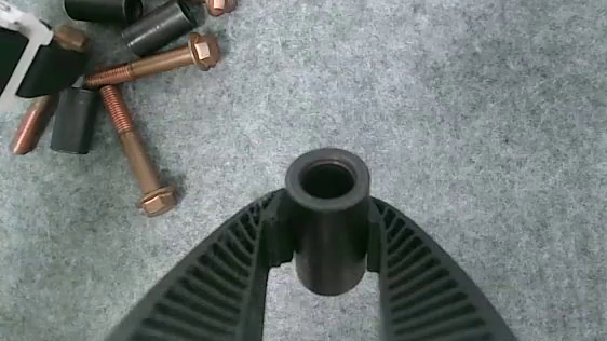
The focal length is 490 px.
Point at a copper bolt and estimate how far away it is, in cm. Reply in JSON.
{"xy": [157, 201], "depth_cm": 24.4}
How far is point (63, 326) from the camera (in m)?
0.260
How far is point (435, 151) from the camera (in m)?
0.249
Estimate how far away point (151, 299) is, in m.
0.087
